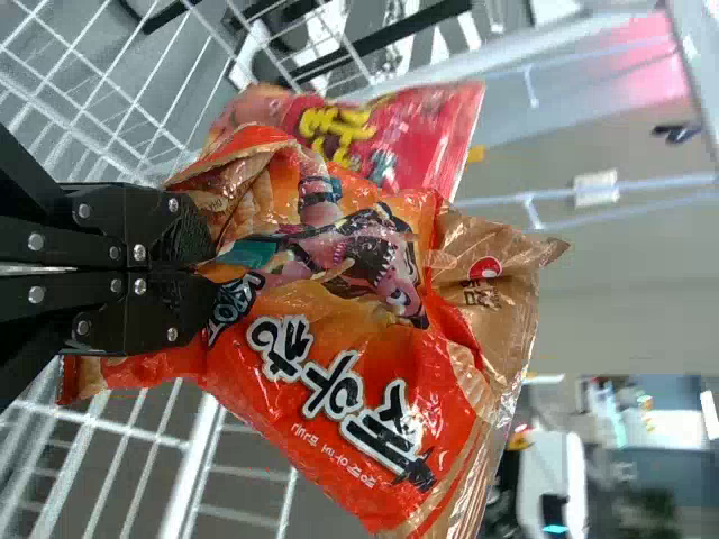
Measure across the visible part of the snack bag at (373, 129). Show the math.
Real span ~ 18.9 cm
Endpoints: (224, 112), (468, 141)
Apparent span = sqrt((468 - 224)**2 + (141 - 112)**2) = 246 px
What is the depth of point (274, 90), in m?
0.33
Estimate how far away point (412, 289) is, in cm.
17.5
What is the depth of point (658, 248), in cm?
121.0
